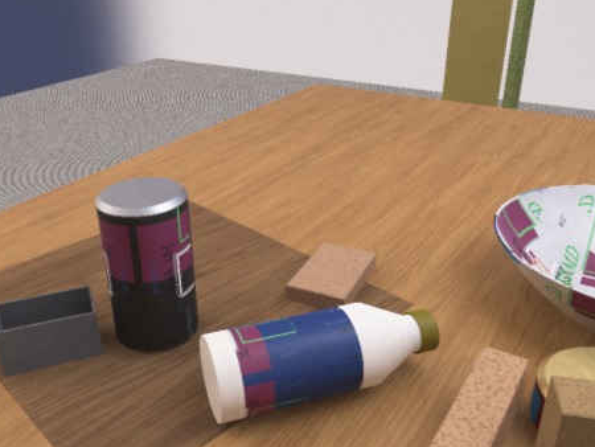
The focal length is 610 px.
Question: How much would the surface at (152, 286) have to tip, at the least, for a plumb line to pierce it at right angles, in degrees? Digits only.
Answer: 90

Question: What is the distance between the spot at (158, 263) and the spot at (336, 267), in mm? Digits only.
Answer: 182

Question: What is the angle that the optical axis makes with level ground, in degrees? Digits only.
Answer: 26

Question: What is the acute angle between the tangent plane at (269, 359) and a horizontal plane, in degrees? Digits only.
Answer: 42

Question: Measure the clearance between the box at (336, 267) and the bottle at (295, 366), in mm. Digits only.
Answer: 51

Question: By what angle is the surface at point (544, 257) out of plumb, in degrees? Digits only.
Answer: 46

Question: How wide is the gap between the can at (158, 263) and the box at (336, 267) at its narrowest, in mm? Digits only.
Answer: 80

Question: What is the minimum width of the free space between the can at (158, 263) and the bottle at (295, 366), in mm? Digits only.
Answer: 45

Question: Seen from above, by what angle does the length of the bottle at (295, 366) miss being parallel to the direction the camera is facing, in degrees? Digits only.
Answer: 69

